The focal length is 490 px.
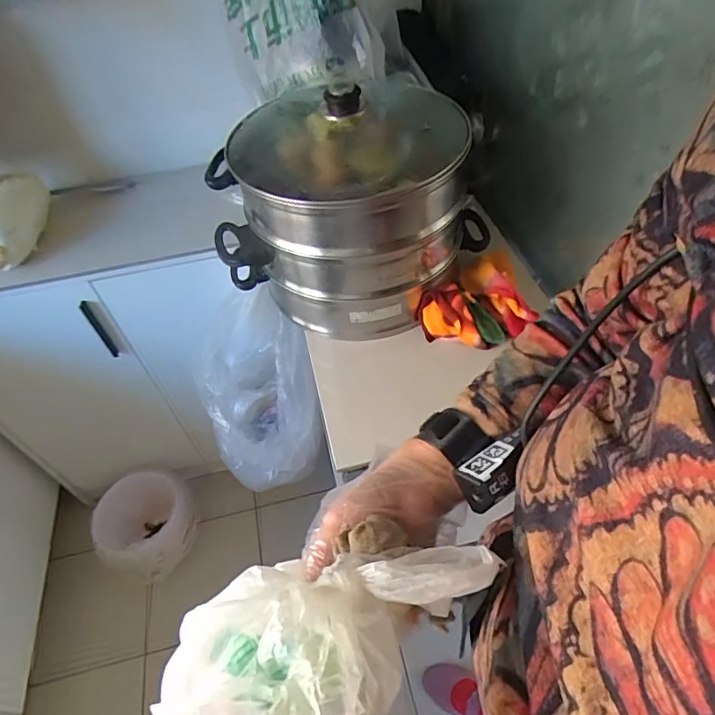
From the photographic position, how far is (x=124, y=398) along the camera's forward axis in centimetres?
118.9

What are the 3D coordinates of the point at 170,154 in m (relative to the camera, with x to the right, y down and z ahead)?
(-0.437, -0.476, 1.153)

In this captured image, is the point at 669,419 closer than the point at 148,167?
Yes

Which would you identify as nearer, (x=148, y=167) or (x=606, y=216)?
(x=606, y=216)

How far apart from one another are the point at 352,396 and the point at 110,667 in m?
0.97

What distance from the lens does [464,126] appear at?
0.65 meters

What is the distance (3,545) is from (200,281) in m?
0.82

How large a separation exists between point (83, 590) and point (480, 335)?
3.982ft

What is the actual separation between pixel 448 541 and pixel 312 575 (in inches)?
3.99

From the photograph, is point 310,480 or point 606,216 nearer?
point 606,216

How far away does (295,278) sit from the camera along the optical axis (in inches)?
26.61

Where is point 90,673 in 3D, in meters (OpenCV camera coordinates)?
(-0.637, 0.752, 1.173)

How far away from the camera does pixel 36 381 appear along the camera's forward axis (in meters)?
1.07

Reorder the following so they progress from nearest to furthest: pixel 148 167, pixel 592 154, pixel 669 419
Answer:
pixel 669 419 → pixel 592 154 → pixel 148 167

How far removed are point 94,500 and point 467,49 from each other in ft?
4.66

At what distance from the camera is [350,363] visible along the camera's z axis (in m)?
0.78

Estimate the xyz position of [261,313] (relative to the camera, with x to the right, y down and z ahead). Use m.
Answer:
(-0.199, -0.092, 1.020)

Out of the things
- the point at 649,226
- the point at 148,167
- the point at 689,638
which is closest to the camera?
the point at 689,638

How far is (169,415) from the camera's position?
126.7cm

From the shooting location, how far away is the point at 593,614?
22.4 centimetres

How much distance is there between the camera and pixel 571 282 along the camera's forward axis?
75.3 centimetres

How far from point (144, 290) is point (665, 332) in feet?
3.00

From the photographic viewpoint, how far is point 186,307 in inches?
38.98
